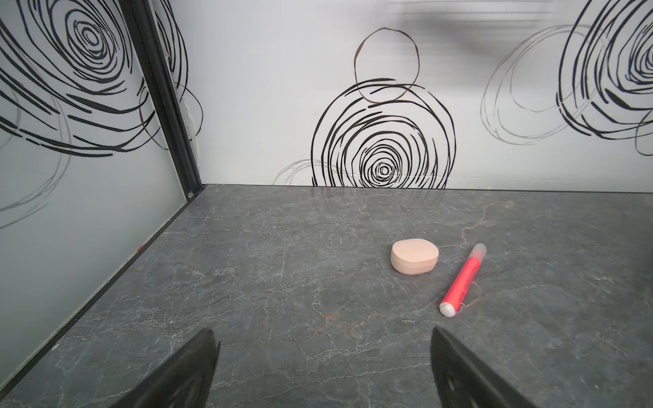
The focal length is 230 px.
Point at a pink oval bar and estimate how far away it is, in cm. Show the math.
Pixel: (413, 255)
Edge pixels: (390, 256), (438, 256)
Size in the image = 438 − 390 = 48 px
Physical size ≈ 5.8 cm
Depth = focal length × physical size ÷ size in the image = 230 × 5.8 ÷ 48 = 27.8 cm
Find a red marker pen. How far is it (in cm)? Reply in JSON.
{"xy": [450, 306], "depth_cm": 23.9}
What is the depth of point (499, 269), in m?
0.299
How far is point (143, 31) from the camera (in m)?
0.380
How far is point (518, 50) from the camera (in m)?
0.407
